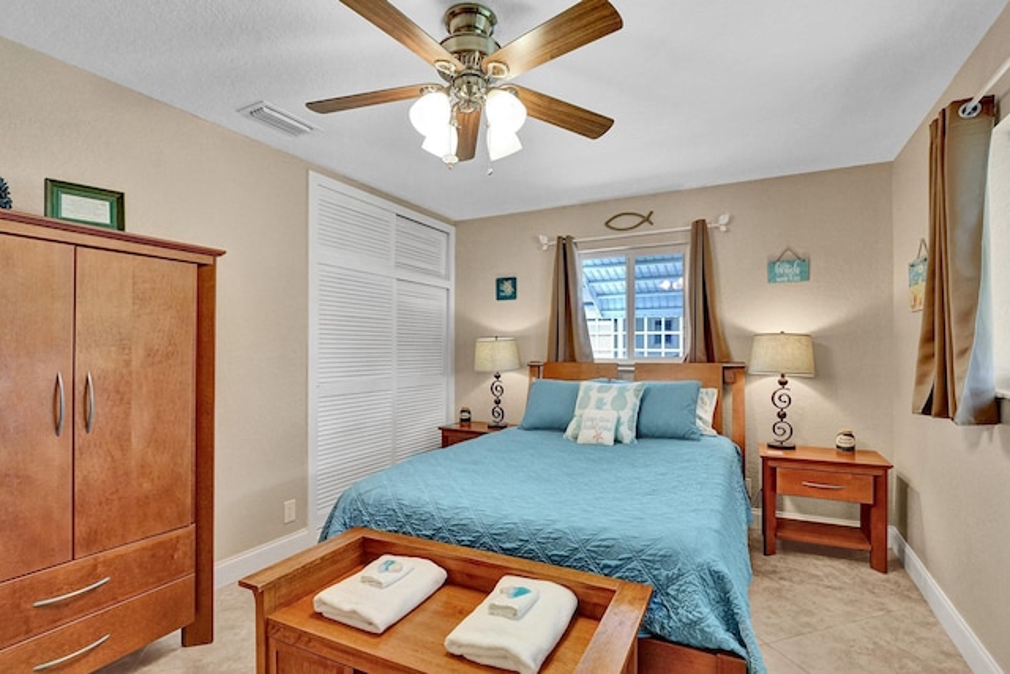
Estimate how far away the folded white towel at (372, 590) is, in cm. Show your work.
Edges: (335, 621), (435, 563)
Actual span: about 33.0 cm
Apparent span = sqrt((435 - 335)^2 + (621 - 563)^2) = 116 px
Focal length: about 500 px
Distance from the camera = focal length * actual span / apparent span = 500 * 33.0 / 116 = 142.2 cm
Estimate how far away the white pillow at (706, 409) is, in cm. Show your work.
Edges: (707, 387), (706, 435)
Actual span: about 31.7 cm
Apparent span = sqrt((707 - 706)^2 + (435 - 387)^2) = 48 px
Distance from the camera = focal length * actual span / apparent span = 500 * 31.7 / 48 = 330.2 cm
